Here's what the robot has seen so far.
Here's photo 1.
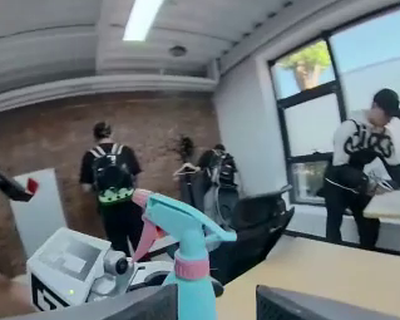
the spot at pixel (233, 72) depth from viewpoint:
2.97 metres
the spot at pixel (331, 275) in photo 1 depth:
0.49 metres
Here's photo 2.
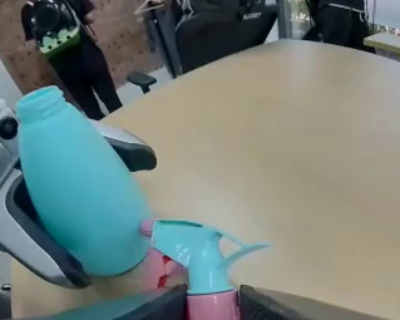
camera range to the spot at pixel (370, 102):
0.26 metres
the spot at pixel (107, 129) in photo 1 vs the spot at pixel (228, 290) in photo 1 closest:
the spot at pixel (228, 290) in photo 1
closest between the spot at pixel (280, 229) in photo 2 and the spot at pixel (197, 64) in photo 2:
the spot at pixel (280, 229) in photo 2
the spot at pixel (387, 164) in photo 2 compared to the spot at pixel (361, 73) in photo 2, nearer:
the spot at pixel (387, 164) in photo 2
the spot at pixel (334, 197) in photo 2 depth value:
0.16 metres
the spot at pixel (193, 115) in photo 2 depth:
0.35 metres
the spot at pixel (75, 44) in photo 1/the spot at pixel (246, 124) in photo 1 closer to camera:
the spot at pixel (75, 44) in photo 1
